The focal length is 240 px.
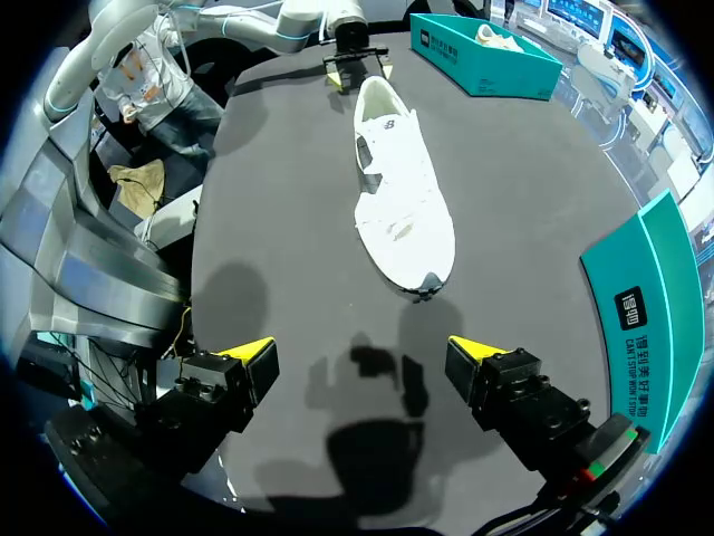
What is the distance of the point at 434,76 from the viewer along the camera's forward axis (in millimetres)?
451

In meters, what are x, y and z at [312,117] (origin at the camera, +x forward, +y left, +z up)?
(0.424, 0.102, 0.290)

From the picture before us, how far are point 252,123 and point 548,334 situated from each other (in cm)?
69.7

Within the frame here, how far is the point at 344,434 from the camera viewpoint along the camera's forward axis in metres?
0.219

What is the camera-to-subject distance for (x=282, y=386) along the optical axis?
248mm

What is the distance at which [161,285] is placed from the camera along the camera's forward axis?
48.4 cm

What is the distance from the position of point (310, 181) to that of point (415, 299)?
0.239 metres

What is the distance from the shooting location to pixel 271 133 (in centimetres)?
42.5

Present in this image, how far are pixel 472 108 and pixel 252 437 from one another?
692mm

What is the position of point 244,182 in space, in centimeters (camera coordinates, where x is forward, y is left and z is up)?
(38.0, 21.4, 13.7)

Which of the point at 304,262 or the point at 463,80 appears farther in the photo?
the point at 463,80

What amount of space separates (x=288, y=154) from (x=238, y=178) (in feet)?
0.353

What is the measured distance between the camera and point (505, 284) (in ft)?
0.850

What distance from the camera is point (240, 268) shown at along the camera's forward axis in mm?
316

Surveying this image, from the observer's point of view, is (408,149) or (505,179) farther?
(505,179)

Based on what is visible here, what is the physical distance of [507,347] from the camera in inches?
9.09

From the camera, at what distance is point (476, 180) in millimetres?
320

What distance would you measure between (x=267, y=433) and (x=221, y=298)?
203 millimetres

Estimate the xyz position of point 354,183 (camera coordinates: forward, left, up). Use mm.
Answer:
(342, 11, 110)

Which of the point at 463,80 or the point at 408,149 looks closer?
the point at 408,149

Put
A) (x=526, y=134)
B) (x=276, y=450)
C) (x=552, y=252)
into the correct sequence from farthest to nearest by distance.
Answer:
1. (x=526, y=134)
2. (x=552, y=252)
3. (x=276, y=450)

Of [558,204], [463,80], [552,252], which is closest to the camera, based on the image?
[552,252]

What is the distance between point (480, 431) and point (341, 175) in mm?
406
